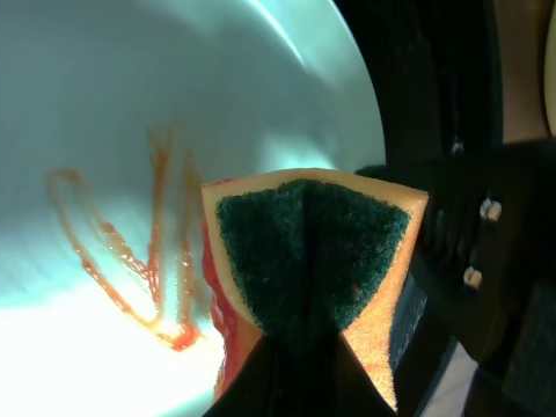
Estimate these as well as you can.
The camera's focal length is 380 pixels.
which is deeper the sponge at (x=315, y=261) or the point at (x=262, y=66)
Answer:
The point at (x=262, y=66).
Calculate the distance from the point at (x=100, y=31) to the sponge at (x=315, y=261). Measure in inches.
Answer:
Around 3.6in.
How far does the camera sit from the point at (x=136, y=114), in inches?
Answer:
Around 4.7in.
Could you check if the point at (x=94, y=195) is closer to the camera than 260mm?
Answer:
Yes.
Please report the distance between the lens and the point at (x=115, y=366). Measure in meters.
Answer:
Around 0.130m.
